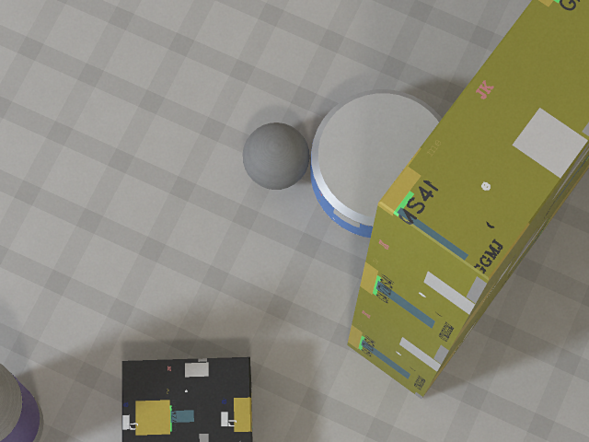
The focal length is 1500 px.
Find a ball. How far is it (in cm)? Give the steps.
Pixel: (275, 156)
Endpoints: (276, 122), (276, 189)
Size in pixels = 189 − 122 = 67 px
Actual size ≈ 3.9 cm
Distance from the camera = focal length × actual size / size in pixels = 1500 × 3.9 / 67 = 87.3 cm
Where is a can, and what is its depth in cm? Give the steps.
Pixel: (365, 153)
Endpoints: (325, 213), (398, 91)
Size in pixels = √((398 − 325)² + (213 − 91)²) = 142 px
Actual size ≈ 8.4 cm
Distance from the camera = focal length × actual size / size in pixels = 1500 × 8.4 / 142 = 88.7 cm
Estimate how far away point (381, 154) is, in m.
0.877
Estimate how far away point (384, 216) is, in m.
0.610
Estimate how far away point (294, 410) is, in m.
0.871
